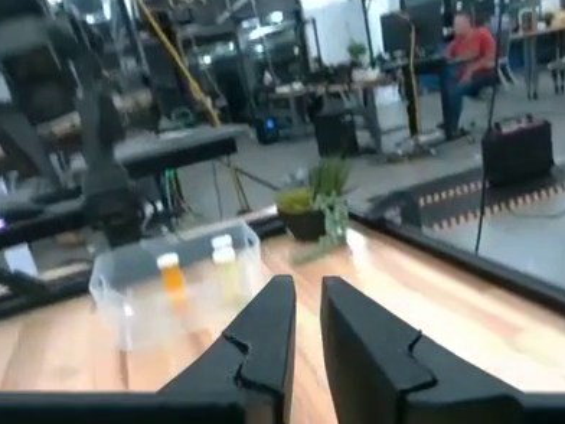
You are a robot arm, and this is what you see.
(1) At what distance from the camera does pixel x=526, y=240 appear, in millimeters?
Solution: 2495 millimeters.
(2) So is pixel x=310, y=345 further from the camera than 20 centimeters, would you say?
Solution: Yep.
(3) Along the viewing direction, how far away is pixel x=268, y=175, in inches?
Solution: 154.2 inches.
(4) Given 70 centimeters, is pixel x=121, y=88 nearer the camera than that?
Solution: Yep.
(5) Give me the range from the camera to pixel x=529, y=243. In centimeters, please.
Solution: 246.9 centimeters.
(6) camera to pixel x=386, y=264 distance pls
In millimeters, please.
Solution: 606 millimeters.
